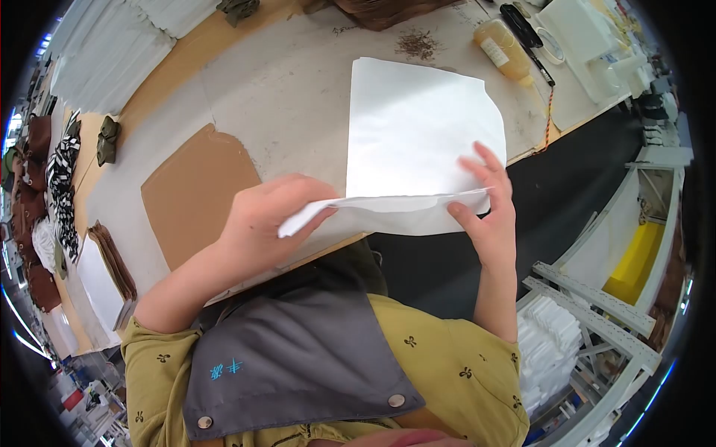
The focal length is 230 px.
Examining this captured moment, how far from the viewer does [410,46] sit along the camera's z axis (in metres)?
0.263

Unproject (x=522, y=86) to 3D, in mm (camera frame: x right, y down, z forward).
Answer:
(271, -209, 240)

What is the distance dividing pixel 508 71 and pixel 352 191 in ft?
1.033

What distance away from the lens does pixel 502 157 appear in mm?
270

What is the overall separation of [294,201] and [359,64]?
0.218m

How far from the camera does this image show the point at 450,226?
0.238 m

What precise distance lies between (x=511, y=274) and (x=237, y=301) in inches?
16.55

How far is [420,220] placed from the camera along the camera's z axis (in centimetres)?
23.4

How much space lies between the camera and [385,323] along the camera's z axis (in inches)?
9.46

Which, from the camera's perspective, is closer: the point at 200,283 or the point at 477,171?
the point at 200,283

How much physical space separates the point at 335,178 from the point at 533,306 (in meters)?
1.265

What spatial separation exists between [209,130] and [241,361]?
30.8 cm

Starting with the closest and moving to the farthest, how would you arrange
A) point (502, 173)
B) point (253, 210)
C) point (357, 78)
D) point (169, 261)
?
point (253, 210) → point (502, 173) → point (357, 78) → point (169, 261)

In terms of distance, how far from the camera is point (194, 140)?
0.913 ft

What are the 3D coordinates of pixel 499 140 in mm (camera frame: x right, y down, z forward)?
(217, -113, 268)

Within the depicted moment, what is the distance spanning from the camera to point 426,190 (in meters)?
0.281

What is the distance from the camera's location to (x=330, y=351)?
20.3cm

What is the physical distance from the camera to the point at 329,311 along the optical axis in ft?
0.847

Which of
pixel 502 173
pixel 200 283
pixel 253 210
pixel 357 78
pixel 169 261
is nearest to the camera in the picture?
pixel 253 210

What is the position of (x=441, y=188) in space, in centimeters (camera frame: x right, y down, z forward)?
(11.8, -3.9, 27.8)

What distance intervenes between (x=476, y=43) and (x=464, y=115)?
157mm
